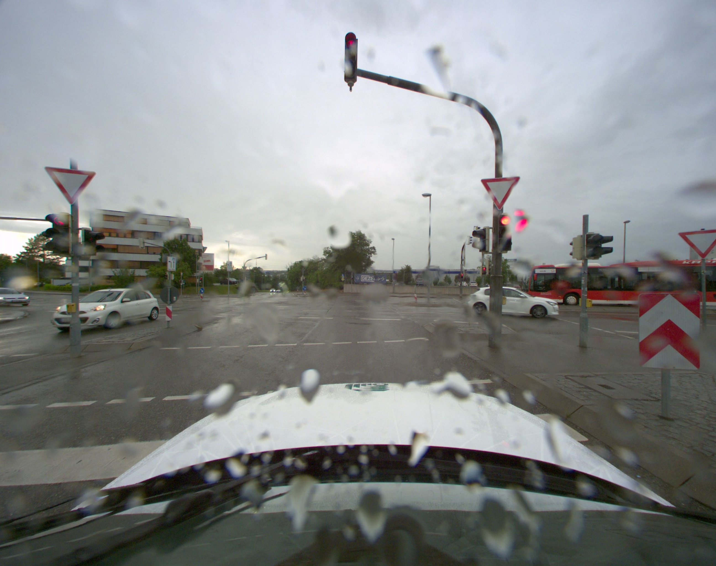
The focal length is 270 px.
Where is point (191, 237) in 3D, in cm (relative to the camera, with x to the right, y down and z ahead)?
(-3935, -988, 6150)

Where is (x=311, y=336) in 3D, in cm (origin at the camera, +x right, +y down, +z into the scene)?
(-149, 159, 782)

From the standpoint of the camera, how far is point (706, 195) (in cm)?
255

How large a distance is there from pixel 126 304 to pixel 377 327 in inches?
407

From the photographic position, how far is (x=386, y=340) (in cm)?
711

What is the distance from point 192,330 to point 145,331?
1.26 metres

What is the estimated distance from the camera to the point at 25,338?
8.37 m

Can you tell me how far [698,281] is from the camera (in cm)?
1874

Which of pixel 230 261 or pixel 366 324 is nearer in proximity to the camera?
pixel 366 324

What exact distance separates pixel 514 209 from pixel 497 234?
708mm

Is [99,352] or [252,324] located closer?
[99,352]

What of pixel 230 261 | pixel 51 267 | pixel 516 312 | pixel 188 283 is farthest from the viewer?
pixel 51 267

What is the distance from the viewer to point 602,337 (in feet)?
9.65

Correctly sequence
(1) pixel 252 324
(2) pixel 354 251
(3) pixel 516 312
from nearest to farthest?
1. (1) pixel 252 324
2. (3) pixel 516 312
3. (2) pixel 354 251

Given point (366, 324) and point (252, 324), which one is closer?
point (366, 324)

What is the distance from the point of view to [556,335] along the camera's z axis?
8.01 metres

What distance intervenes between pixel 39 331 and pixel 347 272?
42490mm

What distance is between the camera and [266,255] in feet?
139

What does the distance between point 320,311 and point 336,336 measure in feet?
24.6

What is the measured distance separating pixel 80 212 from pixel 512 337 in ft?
35.7

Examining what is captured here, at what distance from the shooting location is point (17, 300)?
21128mm

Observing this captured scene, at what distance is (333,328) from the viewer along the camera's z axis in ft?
30.3

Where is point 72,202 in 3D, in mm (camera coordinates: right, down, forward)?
(-6277, -1674, 5792)
